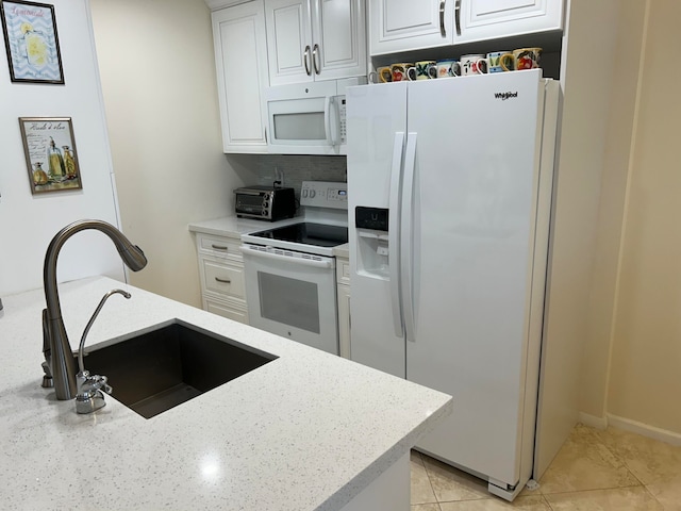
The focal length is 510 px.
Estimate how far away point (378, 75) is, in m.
2.291
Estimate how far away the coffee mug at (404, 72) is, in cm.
218.2
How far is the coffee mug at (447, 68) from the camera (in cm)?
205.7
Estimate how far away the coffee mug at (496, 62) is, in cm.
193.2
